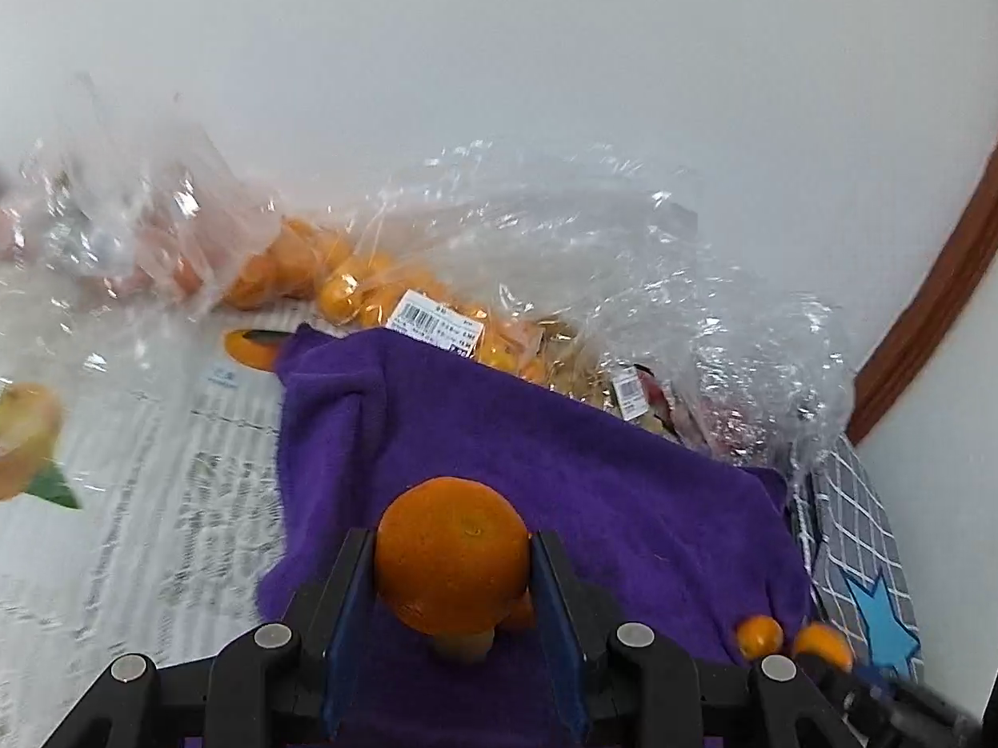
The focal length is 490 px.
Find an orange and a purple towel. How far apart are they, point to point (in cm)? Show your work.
Orange: pixel (453, 560), depth ≈ 10.6 cm
Purple towel: pixel (684, 534), depth ≈ 30.1 cm
Gap in the image plane ≈ 16.5 cm
Depth gap = 30.1 - 10.6 = 19.5 cm
Total distance = sqrt(gap in the image plane^2 + depth gap^2) = sqrt(16.5^2 + 19.5^2) = 25.5 cm
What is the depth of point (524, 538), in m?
0.116
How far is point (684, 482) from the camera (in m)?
0.323
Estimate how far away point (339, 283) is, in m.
0.309
